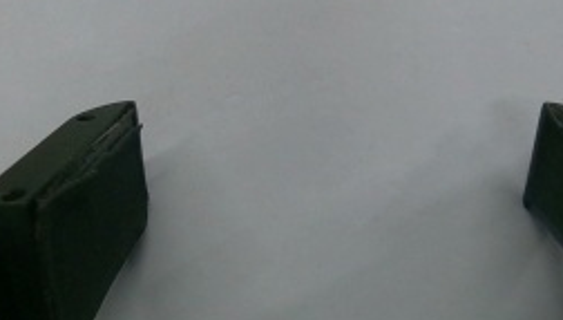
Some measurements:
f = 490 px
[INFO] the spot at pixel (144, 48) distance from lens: 120 millimeters
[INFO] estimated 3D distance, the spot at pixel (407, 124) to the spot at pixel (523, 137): 27 millimeters
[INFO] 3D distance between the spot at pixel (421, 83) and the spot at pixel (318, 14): 32 millimeters
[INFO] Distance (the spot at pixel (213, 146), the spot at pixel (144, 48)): 33 millimeters
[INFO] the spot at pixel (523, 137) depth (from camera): 107 millimeters
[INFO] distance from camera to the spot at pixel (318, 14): 122 millimeters
